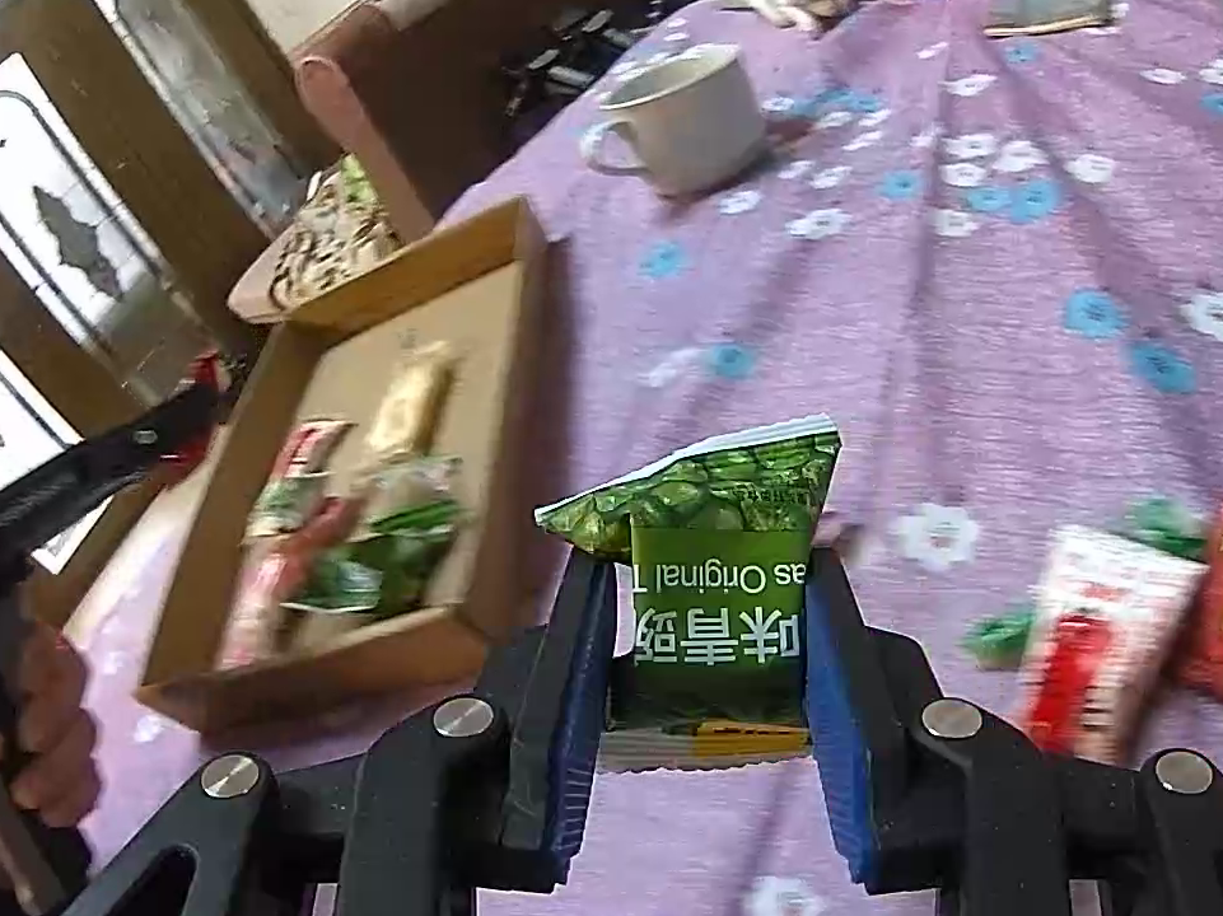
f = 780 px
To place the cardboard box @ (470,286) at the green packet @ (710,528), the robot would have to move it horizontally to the right in the image.
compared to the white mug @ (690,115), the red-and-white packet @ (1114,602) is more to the right in this shot.
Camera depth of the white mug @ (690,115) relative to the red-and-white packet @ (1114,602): farther.
